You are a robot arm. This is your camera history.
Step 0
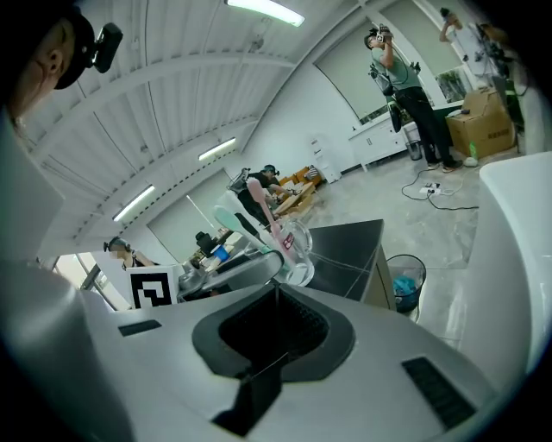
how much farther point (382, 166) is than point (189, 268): 1.83 meters
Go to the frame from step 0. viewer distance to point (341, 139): 2.57 meters
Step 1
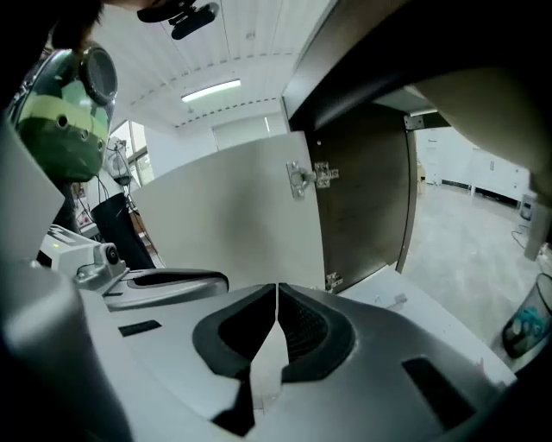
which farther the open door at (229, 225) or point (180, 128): Point (180, 128)
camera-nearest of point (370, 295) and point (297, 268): Point (297, 268)
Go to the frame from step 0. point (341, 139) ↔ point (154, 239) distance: 5.99 meters
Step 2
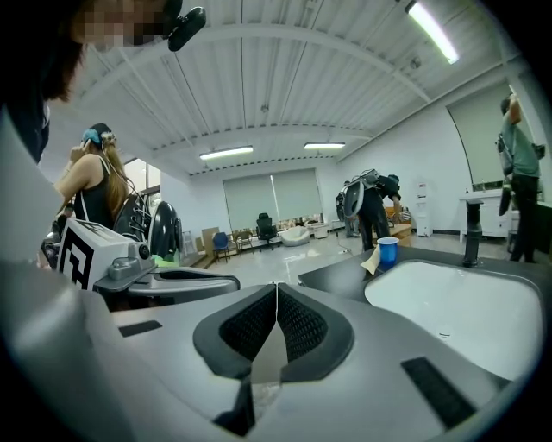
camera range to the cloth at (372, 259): 0.36 meters
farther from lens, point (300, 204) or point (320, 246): Point (300, 204)
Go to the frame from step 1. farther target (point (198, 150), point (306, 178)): Point (198, 150)
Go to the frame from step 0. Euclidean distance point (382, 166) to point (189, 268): 3.04 meters
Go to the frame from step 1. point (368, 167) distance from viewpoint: 0.26 meters
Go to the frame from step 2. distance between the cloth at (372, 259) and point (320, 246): 3.11 meters
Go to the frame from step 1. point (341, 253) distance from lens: 0.31 meters
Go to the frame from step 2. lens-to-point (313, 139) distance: 3.17 meters
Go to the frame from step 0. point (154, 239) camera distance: 3.27 meters
